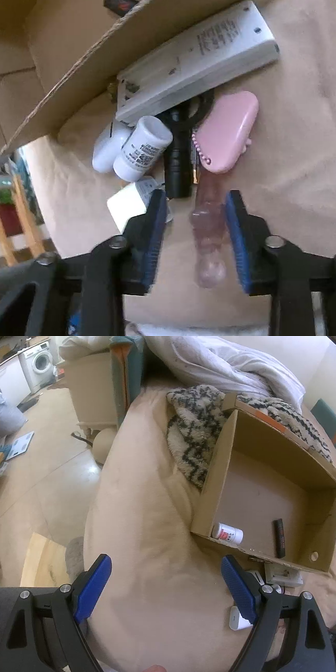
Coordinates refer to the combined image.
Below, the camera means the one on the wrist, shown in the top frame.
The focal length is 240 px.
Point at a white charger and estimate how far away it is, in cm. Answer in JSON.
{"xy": [127, 203], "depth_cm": 16.7}
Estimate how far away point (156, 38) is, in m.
0.133
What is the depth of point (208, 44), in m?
0.135
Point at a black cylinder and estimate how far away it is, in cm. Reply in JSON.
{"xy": [177, 155], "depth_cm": 16.0}
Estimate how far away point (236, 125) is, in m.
0.139
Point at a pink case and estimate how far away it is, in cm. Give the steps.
Location: (228, 134)
Endpoints: (203, 166), (252, 93)
Size in pixels = √((252 - 203)² + (166 - 93)²) = 88 px
Real size ≈ 5.3 cm
Distance = focal length × real size / size in pixels = 240 × 5.3 / 88 = 14.5 cm
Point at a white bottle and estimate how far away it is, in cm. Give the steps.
Location: (143, 148)
Endpoints: (126, 139), (156, 161)
Size in pixels = √((156 - 126)² + (161 - 139)²) = 37 px
Real size ≈ 2.4 cm
Distance = focal length × real size / size in pixels = 240 × 2.4 / 37 = 15.6 cm
